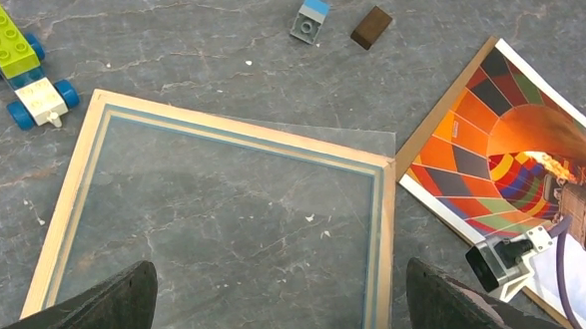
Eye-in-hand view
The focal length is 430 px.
- gap fingertips the toy brick car: 36.8 cm.
